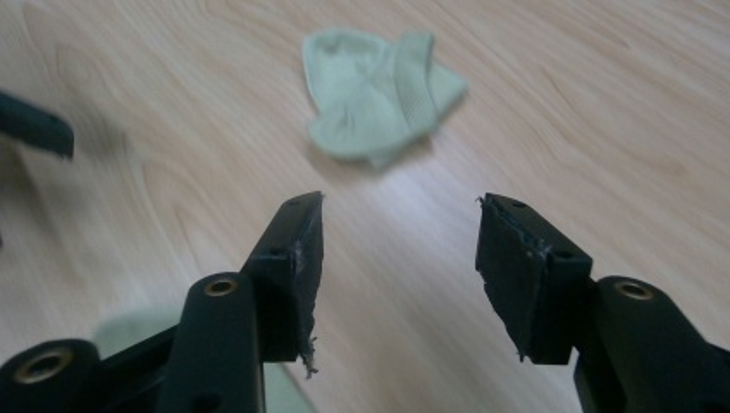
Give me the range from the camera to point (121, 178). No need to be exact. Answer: 211mm
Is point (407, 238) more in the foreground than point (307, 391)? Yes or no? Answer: No
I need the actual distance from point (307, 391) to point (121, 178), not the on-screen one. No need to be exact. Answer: 157mm
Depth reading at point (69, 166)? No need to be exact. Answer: 215mm
